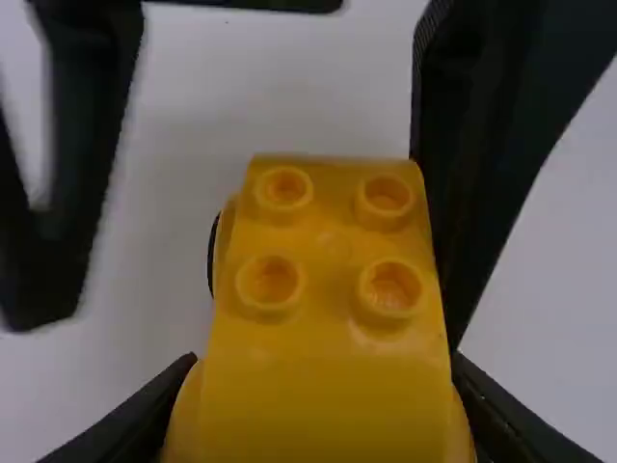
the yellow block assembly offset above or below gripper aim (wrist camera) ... up 36 millimeters
